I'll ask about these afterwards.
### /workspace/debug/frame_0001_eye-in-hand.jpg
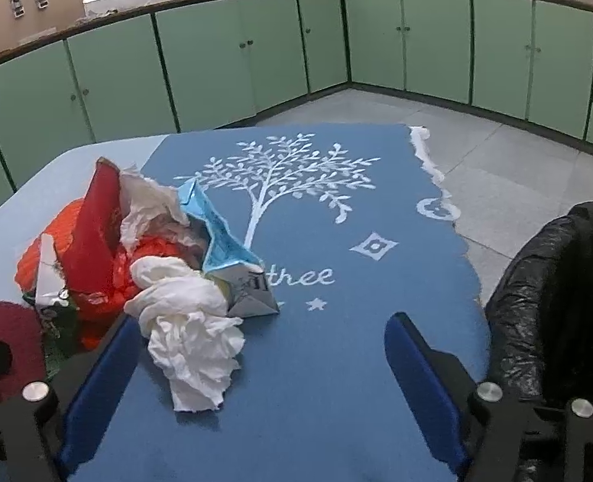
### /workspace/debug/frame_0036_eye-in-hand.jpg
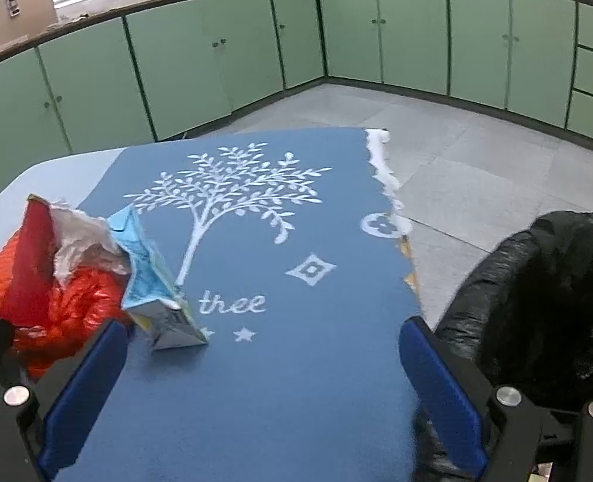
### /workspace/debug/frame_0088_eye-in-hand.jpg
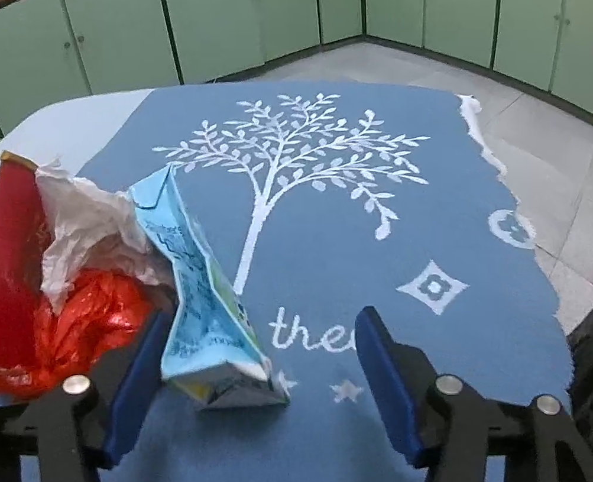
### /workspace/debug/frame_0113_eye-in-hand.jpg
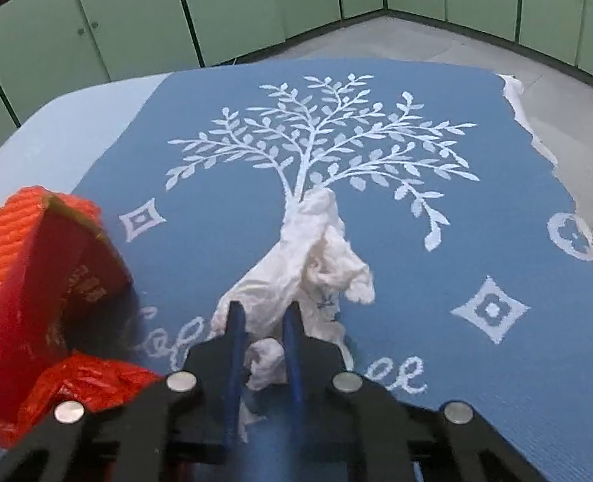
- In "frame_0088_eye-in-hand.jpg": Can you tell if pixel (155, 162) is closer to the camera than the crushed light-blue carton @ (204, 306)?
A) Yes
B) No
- B)
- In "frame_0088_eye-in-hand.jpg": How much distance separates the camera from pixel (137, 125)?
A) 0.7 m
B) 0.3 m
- B)
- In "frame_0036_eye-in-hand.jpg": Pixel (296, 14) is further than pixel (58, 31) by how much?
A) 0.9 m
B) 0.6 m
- A)
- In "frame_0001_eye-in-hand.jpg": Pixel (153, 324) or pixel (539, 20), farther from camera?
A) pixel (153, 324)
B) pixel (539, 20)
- B)
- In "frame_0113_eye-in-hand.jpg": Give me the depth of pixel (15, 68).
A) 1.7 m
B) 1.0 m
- B)
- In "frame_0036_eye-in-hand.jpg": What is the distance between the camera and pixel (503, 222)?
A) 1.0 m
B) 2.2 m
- A)
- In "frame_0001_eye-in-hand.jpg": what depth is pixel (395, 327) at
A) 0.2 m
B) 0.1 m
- B)
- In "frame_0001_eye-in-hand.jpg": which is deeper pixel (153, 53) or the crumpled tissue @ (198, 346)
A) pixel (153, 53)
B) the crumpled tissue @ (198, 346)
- A)
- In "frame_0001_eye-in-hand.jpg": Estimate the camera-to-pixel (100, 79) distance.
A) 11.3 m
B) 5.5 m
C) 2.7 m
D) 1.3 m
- D)
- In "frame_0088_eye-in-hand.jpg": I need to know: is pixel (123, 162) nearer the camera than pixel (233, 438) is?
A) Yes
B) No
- B)
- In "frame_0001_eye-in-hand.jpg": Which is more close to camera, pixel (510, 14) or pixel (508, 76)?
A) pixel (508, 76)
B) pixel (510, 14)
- B)
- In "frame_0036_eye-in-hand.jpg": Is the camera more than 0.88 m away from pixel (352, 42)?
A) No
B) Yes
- B)
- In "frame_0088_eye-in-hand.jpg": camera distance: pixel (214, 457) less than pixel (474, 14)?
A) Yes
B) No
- A)
